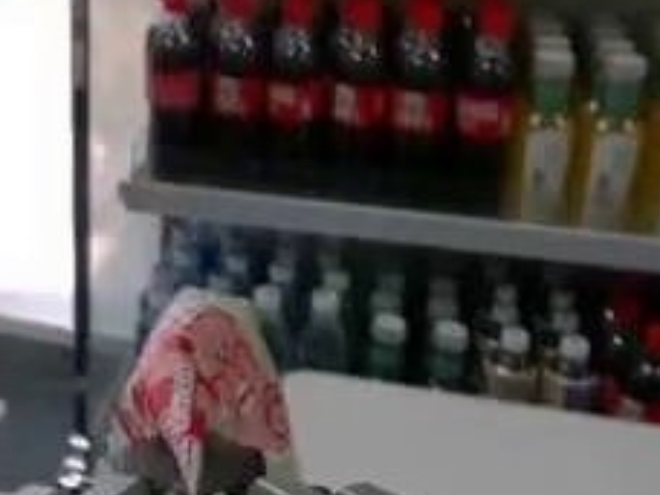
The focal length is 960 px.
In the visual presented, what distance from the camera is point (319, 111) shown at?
112.7 centimetres

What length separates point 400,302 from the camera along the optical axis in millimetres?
1314

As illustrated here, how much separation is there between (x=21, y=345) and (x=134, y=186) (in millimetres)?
969

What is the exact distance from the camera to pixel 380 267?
1.36 metres

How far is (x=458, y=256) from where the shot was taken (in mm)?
1396

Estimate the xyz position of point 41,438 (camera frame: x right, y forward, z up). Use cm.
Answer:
(-55.8, 179.7, -37.3)

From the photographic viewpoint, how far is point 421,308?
1.31m

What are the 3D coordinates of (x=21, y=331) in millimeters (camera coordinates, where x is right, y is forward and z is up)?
(-661, 1978, -182)

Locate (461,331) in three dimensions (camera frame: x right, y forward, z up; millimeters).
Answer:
(151, 1210, -100)

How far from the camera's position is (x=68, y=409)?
189.4 centimetres

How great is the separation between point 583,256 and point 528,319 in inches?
6.82

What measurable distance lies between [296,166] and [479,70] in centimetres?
23.1

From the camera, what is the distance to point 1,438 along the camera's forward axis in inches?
69.89

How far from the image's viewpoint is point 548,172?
3.701ft

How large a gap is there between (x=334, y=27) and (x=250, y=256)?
0.35 m

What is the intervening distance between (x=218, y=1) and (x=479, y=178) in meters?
0.37

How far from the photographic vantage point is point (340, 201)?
1144 mm

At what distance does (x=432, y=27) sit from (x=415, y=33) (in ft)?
0.06
